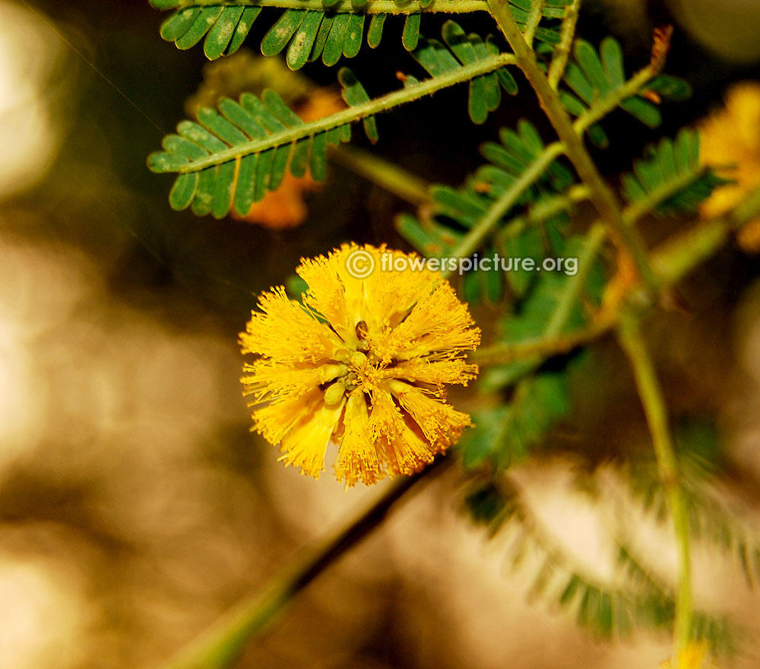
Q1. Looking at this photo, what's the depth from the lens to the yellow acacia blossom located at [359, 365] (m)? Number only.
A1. 0.041

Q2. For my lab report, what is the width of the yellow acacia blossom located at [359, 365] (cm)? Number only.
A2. 1.2

